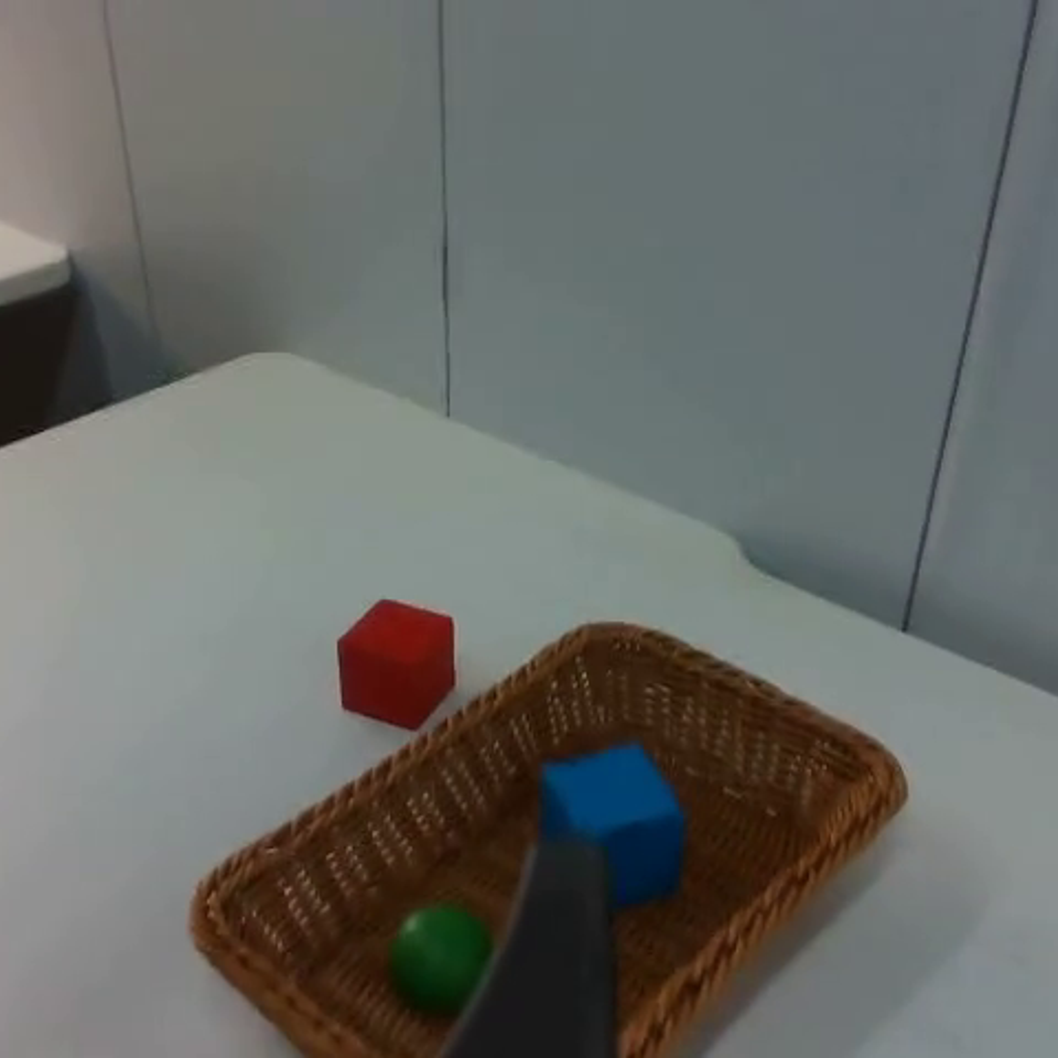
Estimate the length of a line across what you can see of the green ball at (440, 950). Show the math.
Physical size ≈ 4.5 cm
Opposite edges: (410, 1006), (465, 908)
Size in the image = √((465 - 410)² + (1006 - 908)²) = 112 px
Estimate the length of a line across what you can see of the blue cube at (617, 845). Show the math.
Physical size ≈ 7.1 cm
Opposite edges: (594, 753), (633, 905)
Size in the image = √((633 - 594)² + (905 - 753)²) = 157 px
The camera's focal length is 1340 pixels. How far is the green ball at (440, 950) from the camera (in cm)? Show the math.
Depth = focal length × physical size / size in the image = 1340 × 4.5 / 112 = 53.8 cm
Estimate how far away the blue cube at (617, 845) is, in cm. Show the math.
Depth = focal length × physical size / size in the image = 1340 × 7.1 / 157 = 60.6 cm
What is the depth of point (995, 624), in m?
0.826
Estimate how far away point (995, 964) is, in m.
0.614
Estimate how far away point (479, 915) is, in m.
0.615
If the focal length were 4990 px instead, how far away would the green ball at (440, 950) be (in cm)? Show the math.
Depth = focal length × physical size / size in the image = 4990 × 4.5 / 112 = 200.5 cm
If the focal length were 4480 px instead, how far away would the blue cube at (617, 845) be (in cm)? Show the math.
Depth = focal length × physical size / size in the image = 4480 × 7.1 / 157 = 202.6 cm
